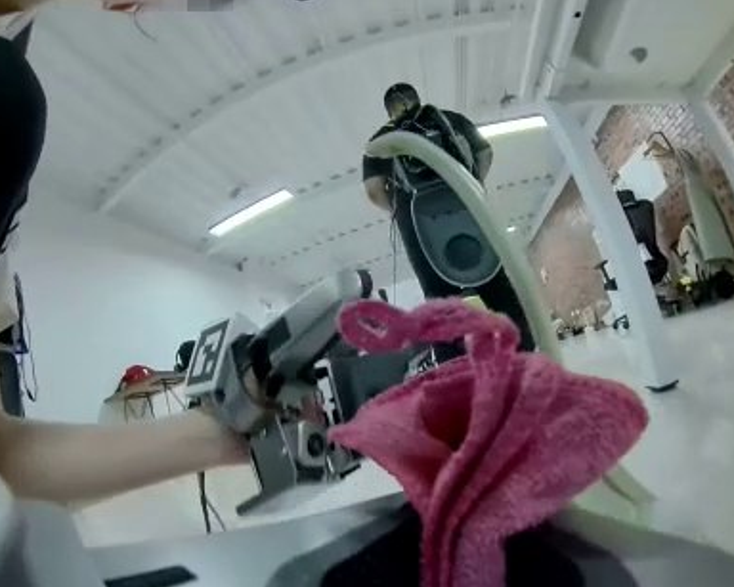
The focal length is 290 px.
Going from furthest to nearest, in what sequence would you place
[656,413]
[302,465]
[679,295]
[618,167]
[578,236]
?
[578,236], [618,167], [679,295], [656,413], [302,465]

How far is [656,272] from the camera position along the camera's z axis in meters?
1.574

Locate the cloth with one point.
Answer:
(486, 457)

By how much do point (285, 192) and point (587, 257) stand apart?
14.868 feet

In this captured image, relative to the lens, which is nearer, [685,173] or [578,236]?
[685,173]

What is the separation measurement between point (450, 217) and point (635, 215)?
194.9 cm

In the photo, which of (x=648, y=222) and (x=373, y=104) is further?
(x=373, y=104)

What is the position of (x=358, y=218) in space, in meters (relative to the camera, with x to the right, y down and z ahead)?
(-0.172, -1.294, 5.170)

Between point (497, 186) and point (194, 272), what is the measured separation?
5122 mm

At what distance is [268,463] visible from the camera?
0.176 meters

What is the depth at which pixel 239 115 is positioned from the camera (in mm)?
2813

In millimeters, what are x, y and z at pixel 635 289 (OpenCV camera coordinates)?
(489, -30, 389)

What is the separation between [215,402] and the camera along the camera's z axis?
0.195 m

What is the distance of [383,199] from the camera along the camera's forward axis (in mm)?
1509

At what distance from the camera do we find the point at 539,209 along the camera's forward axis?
539.2cm

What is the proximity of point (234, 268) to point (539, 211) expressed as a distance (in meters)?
6.057

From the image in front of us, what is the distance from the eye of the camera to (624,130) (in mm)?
2311

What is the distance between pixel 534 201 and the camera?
5364 millimetres
